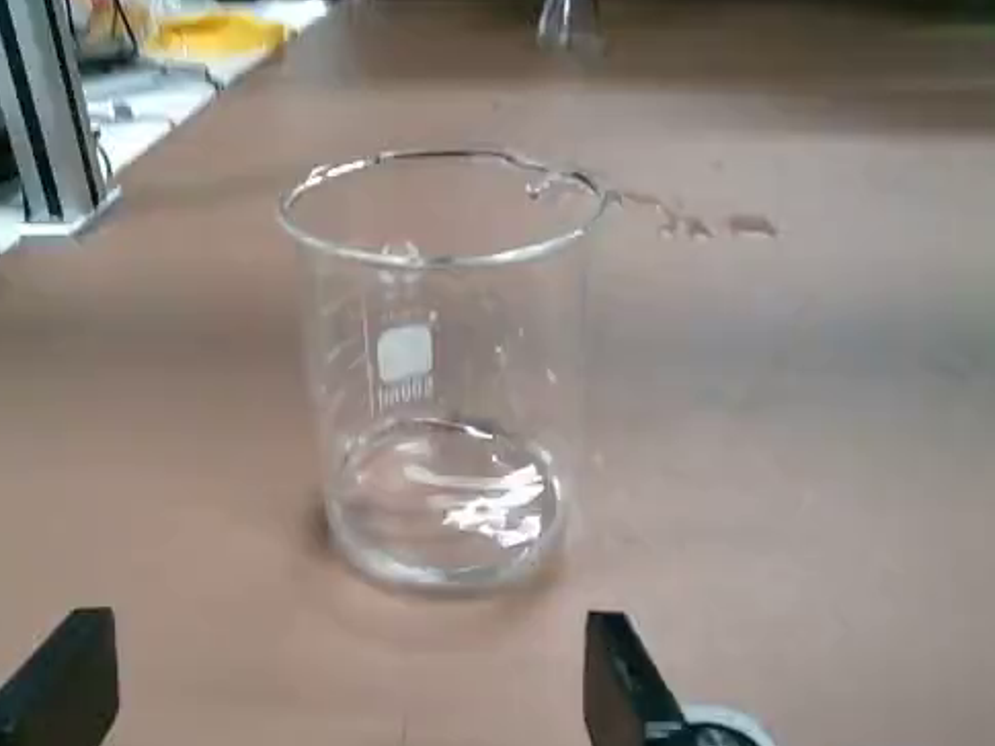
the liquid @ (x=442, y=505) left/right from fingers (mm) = right by 22
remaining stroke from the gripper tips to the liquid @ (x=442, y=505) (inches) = 5.1
